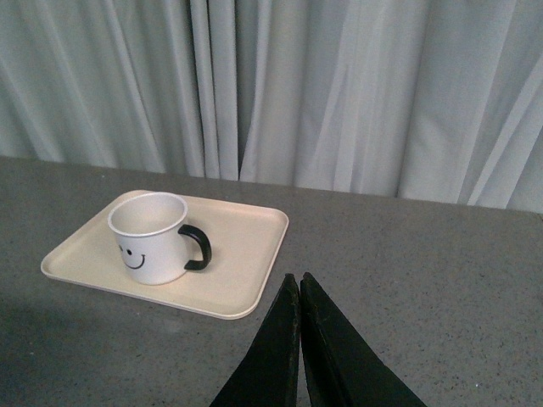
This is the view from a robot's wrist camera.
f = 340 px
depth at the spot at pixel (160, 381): 12.6 inches
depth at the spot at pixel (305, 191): 25.1 inches
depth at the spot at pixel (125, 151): 28.3 inches
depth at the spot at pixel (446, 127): 19.7 inches
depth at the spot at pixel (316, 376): 3.1 inches
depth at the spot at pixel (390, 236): 20.2 inches
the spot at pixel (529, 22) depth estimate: 16.2 inches
